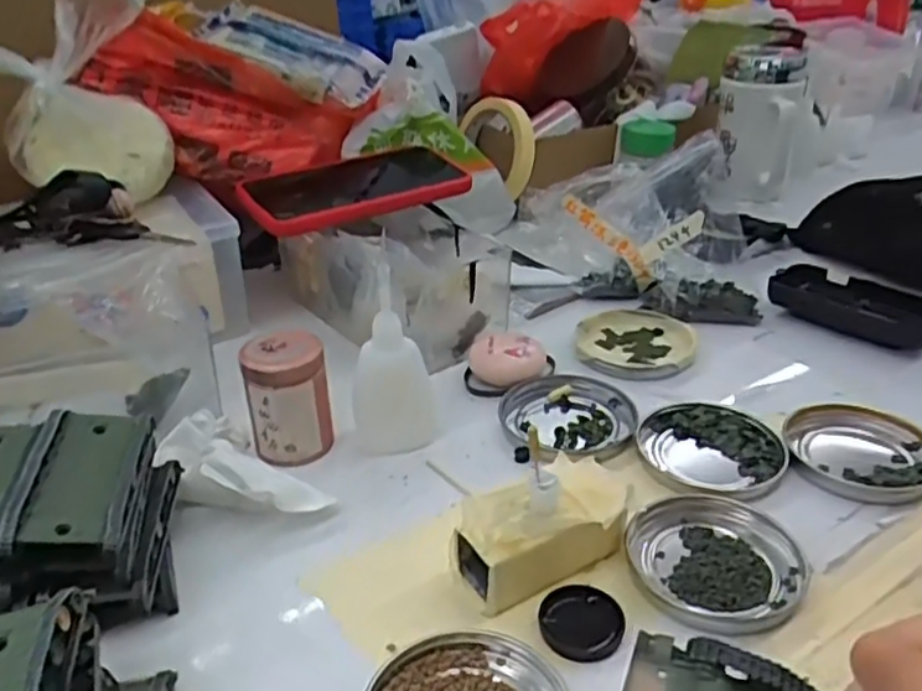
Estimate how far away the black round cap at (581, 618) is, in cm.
34.1
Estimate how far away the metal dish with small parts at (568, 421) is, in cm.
47.9
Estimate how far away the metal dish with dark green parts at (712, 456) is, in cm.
44.4
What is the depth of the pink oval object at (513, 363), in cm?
51.0
